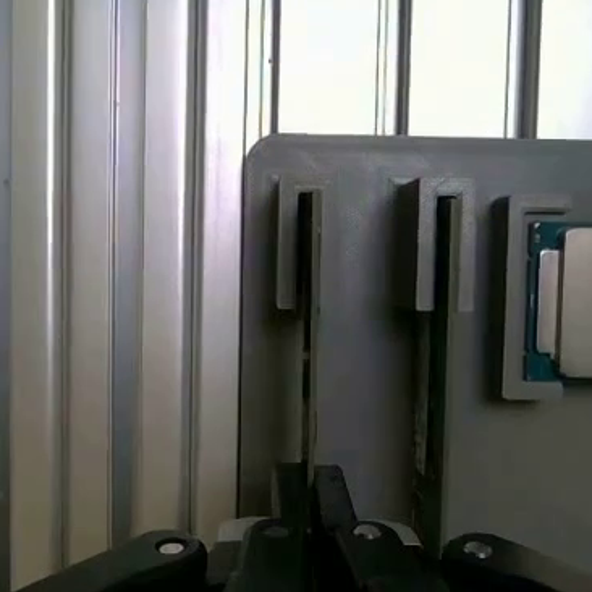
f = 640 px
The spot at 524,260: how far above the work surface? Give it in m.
0.019

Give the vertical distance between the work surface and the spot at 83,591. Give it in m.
0.109

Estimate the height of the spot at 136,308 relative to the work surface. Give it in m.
0.000

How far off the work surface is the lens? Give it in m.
0.195

